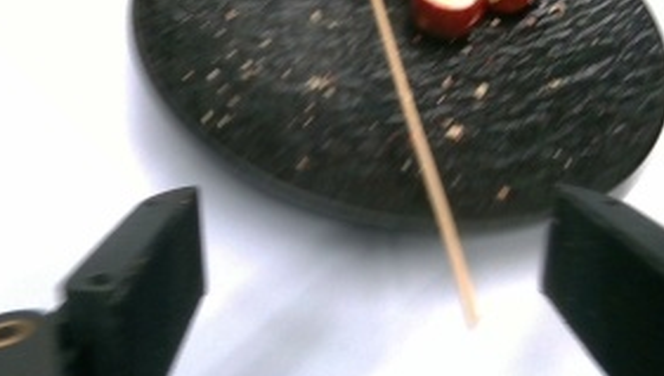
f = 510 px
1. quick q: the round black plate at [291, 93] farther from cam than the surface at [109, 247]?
yes
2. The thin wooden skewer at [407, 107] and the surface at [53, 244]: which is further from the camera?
thin wooden skewer at [407, 107]
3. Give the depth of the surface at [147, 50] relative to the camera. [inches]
6.8
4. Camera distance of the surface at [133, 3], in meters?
0.183
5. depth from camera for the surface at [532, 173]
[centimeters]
17.0
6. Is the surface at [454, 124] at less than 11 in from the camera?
yes
